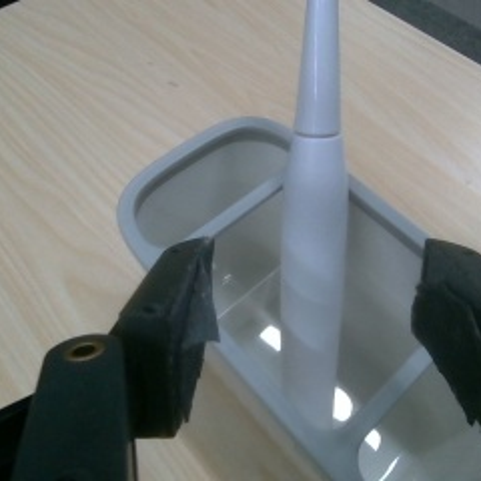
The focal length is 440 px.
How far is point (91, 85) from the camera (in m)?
0.339
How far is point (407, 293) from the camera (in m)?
0.164
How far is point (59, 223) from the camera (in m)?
0.277
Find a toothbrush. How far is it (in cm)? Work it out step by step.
Location: (315, 175)
Opposite edges: (282, 212), (346, 215)
Apparent size = sqrt((346 - 282)^2 + (215 - 212)^2) = 64 px
Actual size ≈ 2.2 cm
Depth = focal length * actual size / apparent size = 440 * 2.2 / 64 = 15.1 cm
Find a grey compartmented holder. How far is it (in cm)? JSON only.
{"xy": [401, 435], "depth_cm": 21.3}
